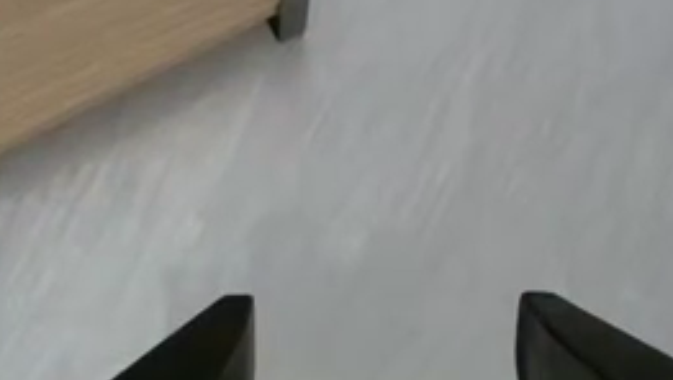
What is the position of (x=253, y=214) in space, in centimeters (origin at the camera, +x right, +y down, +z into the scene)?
(-3.2, 0.9, 31.5)

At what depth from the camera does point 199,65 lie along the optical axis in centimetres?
31.7

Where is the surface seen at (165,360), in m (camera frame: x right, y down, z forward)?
(-0.017, 0.017, 0.083)

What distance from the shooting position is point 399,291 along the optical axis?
0.319 m

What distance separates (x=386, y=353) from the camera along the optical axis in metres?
0.317

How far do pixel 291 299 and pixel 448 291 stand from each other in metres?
0.060

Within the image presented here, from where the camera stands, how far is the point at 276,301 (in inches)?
12.39

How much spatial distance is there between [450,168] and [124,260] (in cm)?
12.9

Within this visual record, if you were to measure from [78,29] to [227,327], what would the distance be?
0.655ft

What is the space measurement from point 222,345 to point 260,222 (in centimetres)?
22.9

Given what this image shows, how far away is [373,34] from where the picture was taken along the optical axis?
0.323m

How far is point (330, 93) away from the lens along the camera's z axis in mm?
320

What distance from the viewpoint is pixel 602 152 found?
1.076 ft

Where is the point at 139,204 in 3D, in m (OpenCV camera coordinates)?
(-0.075, 0.005, 0.312)

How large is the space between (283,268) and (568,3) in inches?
6.00

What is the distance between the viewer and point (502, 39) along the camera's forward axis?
1.073ft

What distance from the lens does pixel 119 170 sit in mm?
312

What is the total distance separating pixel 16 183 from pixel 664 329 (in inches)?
10.00
